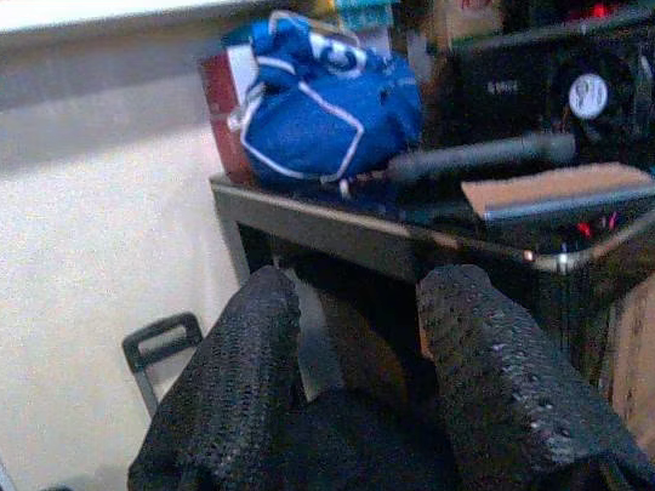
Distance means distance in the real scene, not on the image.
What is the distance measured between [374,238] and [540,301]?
0.199 m

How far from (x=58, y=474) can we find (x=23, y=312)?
1.043ft

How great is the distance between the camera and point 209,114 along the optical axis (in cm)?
93.3

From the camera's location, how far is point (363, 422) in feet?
2.739

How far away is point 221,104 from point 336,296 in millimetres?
400

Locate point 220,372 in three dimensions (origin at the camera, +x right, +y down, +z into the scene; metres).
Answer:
(-0.015, 0.017, 0.066)

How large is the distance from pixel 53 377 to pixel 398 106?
2.448 feet

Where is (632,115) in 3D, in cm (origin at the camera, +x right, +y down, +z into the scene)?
(35.4, -15.1, 57.2)

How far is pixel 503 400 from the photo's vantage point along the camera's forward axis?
6.3 cm

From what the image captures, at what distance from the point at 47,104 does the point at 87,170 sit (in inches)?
4.69

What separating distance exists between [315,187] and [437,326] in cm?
59.5

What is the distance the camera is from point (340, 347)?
1001mm

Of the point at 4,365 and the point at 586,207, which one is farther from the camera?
the point at 4,365

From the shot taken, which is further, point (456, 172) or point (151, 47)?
point (151, 47)

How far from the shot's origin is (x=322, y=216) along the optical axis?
614mm

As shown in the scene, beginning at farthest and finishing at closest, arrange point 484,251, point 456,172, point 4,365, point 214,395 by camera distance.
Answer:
point 4,365
point 456,172
point 484,251
point 214,395

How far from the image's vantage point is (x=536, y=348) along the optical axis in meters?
0.068

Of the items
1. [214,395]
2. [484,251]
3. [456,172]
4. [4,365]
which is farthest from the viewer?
[4,365]

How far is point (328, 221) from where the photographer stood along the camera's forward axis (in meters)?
0.607

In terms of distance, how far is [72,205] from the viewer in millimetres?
835

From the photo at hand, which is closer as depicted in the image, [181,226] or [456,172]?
[456,172]

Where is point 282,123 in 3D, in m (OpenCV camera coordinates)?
(-0.066, -0.176, 0.706)

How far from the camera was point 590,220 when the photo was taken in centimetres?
40.8
